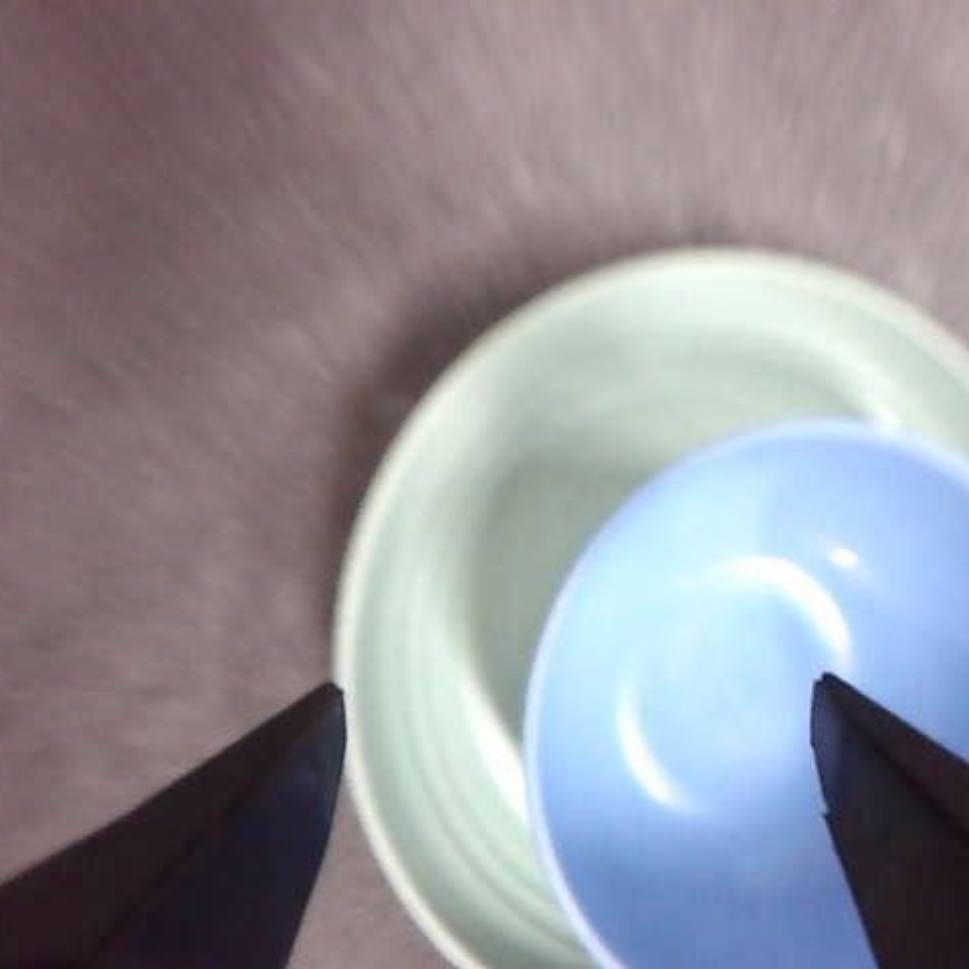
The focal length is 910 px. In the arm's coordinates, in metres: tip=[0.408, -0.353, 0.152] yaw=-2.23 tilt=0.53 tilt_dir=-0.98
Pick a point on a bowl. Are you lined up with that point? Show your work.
Bowl: at (768, 606)
Going straight down, the gripper lands at: (504, 665)
Offset right in the picture ≈ 0.073 m
Offset up in the picture ≈ 0.016 m
Picture right, in the arm's axes = (cos(yaw), sin(yaw)) = (cos(-2.23), sin(-2.23)) = (-0.612, -0.790)
Picture up, in the arm's axes = (-sin(yaw), cos(yaw)) = (0.790, -0.612)
Move = offset right × picture right + offset up × picture up = 0.073 × (-0.612, -0.790) + 0.016 × (0.790, -0.612) = (-0.032, -0.067) m
New position = tip + move = (0.408, -0.353) + (-0.032, -0.067) = (0.376, -0.420) m
Distance to move = √((-0.032)² + (-0.067)²) = 0.074 m
Lined up (within 0.02 m)? 0.074 ≥ 0.02, so no
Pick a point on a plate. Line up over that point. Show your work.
Plate: at (505, 465)
Going straight down, the gripper lands at: (504, 665)
Offset right in the picture ≈ -0.001 m
Offset up in the picture ≈ 0.051 m
Picture right, in the arm's axes = (cos(yaw), sin(yaw)) = (cos(-2.23), sin(-2.23)) = (-0.612, -0.790)
Picture up, in the arm's axes = (-sin(yaw), cos(yaw)) = (0.790, -0.612)
Move = offset right × picture right + offset up × picture up = -0.001 × (-0.612, -0.790) + 0.051 × (0.790, -0.612) = (0.041, -0.030) m
New position = tip + move = (0.408, -0.353) + (0.041, -0.030) = (0.449, -0.383) m
Distance to move = √(0.041² + (-0.030)²) = 0.051 m
Lined up before moving (within 0.02 m)? 0.051 ≥ 0.02, so no
